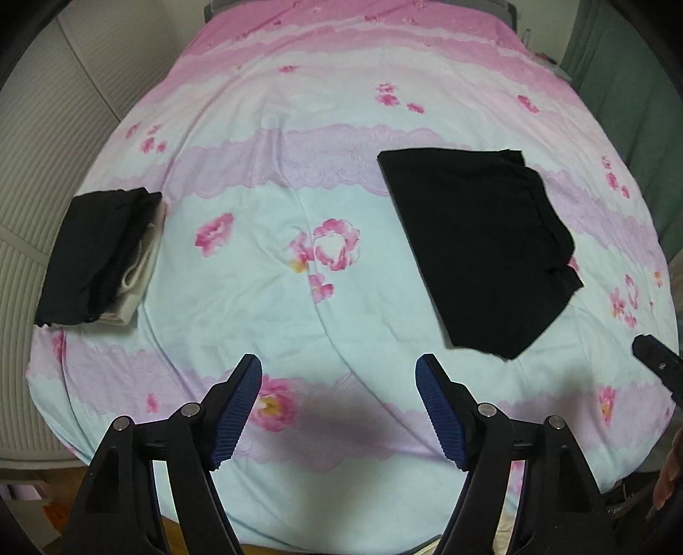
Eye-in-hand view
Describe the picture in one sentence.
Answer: Two black gripper arms with blue pads reach over a bed with a pastel floral cover, where a black garment lies on the right and folded black and beige clothes are stacked on the left.
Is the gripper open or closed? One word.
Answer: Open
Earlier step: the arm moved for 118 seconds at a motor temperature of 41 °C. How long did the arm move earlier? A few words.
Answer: 118 seconds
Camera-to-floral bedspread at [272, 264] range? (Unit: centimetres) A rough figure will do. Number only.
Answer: 32
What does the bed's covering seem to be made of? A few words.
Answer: Soft woven fabric
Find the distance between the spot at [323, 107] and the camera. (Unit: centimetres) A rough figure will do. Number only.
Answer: 39
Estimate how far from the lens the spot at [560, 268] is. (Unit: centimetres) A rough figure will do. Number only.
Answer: 28
